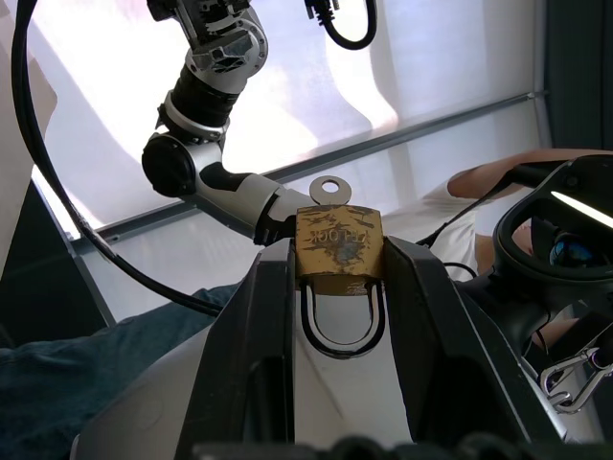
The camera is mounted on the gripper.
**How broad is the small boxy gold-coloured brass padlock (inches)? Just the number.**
0.9

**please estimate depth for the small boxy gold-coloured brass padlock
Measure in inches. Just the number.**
4.1

